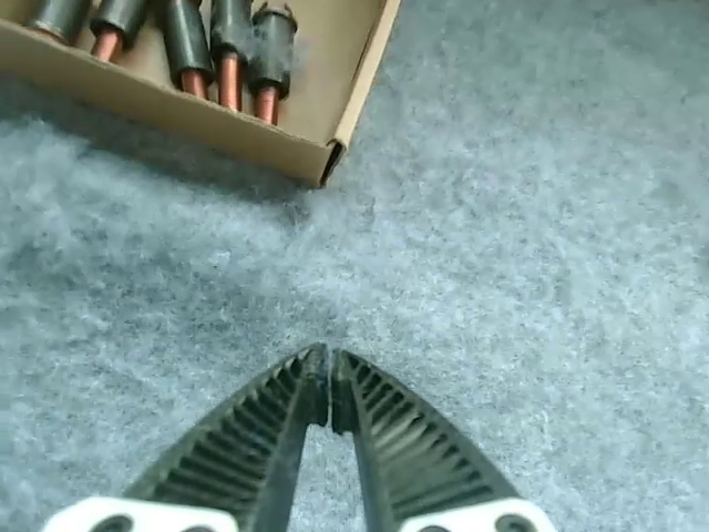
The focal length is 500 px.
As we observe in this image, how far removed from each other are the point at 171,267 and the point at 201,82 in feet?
0.26

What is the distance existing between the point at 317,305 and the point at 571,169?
145 mm

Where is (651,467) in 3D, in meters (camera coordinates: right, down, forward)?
(0.120, 0.085, 0.212)

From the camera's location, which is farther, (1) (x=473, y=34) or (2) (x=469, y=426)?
(1) (x=473, y=34)

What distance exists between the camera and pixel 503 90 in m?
0.25

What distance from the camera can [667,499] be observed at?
21.0 cm

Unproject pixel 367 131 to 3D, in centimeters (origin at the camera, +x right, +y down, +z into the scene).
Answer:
(0.0, -6.1, 22.5)

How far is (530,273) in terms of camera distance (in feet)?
0.73

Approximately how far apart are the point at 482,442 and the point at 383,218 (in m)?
0.10

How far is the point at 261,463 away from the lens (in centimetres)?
8.6

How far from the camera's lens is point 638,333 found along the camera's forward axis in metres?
0.23

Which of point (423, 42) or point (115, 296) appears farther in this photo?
point (423, 42)

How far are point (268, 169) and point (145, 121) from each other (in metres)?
0.05

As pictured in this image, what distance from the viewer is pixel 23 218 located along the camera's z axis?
0.18 m

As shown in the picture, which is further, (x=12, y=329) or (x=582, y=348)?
(x=582, y=348)

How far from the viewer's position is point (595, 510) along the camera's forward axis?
0.20 m

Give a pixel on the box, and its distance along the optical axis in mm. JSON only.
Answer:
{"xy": [345, 123], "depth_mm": 182}

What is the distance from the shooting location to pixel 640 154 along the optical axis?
0.26 metres
